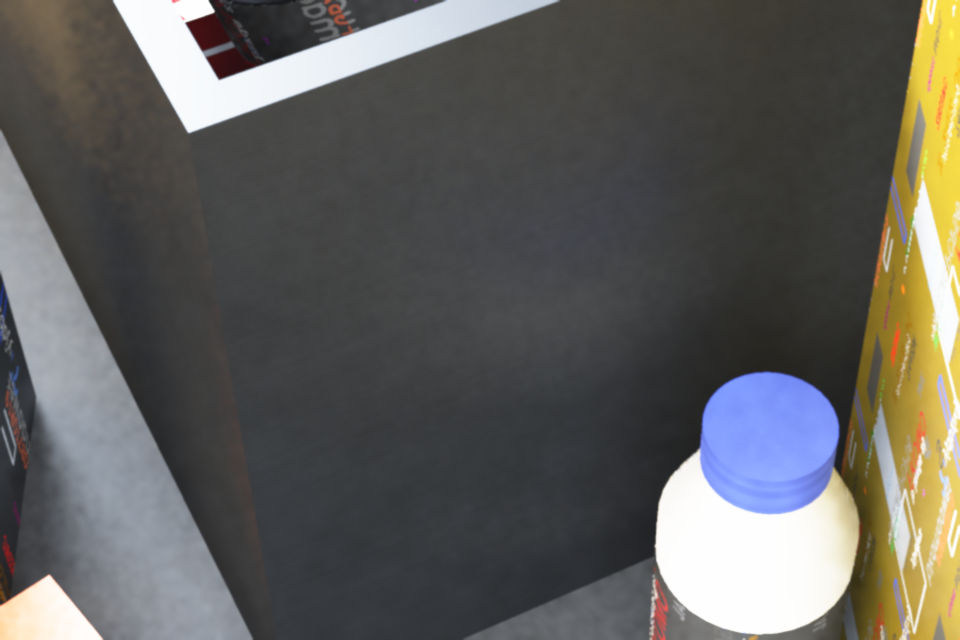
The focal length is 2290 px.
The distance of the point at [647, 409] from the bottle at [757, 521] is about 7 cm.
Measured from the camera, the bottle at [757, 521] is 51 cm away.
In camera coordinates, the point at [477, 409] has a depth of 54 cm.
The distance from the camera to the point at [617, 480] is 59 cm.
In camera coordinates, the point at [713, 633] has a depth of 53 cm.
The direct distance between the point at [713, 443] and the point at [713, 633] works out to 6 cm.
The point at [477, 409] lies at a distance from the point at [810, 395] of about 8 cm.
